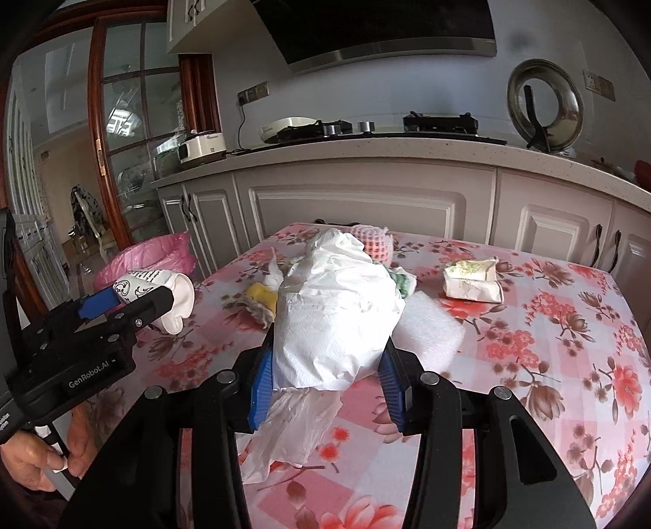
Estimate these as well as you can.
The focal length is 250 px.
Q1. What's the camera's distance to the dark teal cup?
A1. no dark teal cup in view

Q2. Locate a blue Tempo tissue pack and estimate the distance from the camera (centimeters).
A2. not in frame

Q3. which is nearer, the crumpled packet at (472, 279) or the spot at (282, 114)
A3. the crumpled packet at (472, 279)

